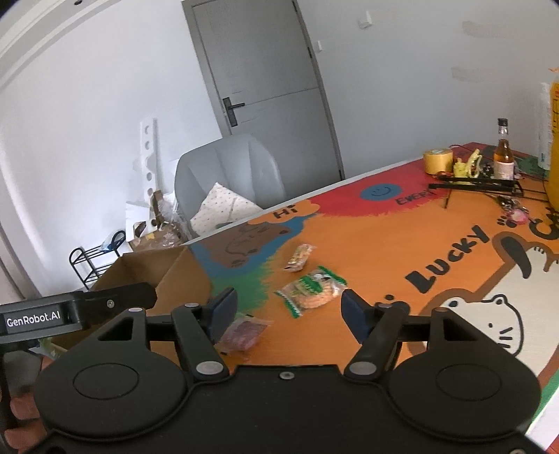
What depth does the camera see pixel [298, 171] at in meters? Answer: Approximately 2.13 meters
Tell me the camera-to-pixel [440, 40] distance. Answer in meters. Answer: Approximately 0.67 meters
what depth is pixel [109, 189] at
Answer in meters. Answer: Approximately 1.75 meters
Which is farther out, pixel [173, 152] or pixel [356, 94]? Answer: Pixel [173, 152]
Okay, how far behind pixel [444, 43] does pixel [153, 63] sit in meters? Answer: Approximately 0.82 meters
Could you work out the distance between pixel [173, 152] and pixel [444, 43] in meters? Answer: Approximately 1.86 meters
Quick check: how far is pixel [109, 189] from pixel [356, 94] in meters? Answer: Approximately 1.98 meters
